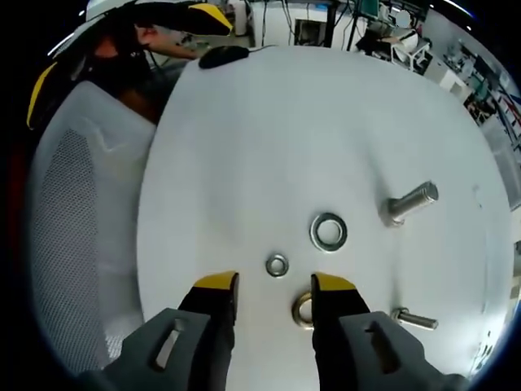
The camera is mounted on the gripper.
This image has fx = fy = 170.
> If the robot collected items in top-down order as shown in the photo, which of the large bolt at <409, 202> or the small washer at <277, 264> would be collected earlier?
the large bolt
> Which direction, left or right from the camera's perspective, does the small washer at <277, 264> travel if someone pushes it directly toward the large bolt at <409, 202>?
right
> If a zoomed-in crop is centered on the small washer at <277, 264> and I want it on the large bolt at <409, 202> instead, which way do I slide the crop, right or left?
right
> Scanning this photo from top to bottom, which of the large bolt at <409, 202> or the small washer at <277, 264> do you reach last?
the small washer
